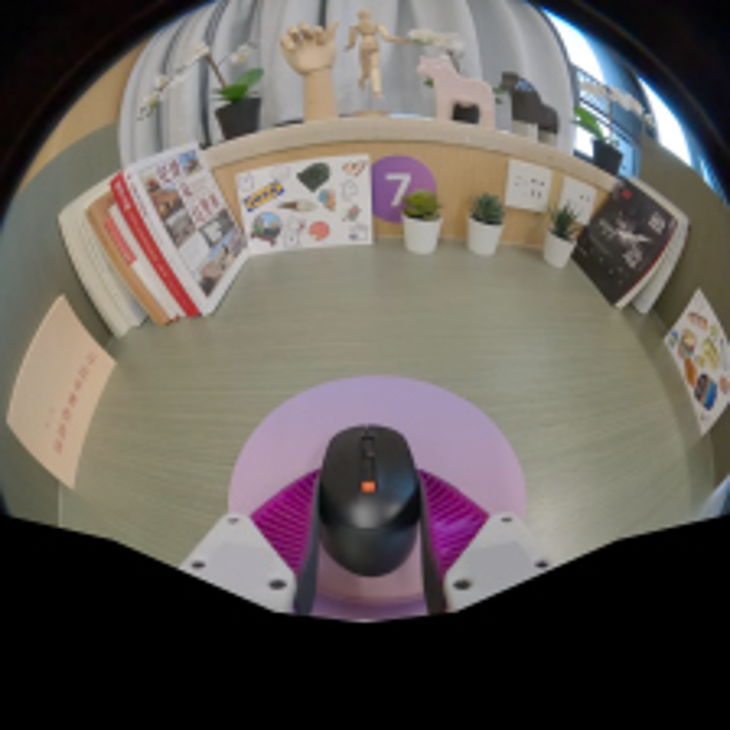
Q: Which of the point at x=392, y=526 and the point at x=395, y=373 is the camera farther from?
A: Of the point at x=392, y=526 and the point at x=395, y=373, the one farther from the camera is the point at x=395, y=373.
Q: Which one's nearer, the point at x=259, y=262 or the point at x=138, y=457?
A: Comparing how far the point at x=259, y=262 and the point at x=138, y=457 are from the camera, the nearer is the point at x=138, y=457.
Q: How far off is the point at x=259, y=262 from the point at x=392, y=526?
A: The distance of the point at x=392, y=526 from the point at x=259, y=262 is about 0.431 meters.
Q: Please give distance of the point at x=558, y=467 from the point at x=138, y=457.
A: The actual distance between the point at x=558, y=467 and the point at x=138, y=457 is close to 0.404 meters.
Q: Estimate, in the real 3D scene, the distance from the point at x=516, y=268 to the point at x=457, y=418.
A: The actual distance between the point at x=516, y=268 and the point at x=457, y=418 is close to 0.300 meters.
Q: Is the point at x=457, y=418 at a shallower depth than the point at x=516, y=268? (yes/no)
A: Yes
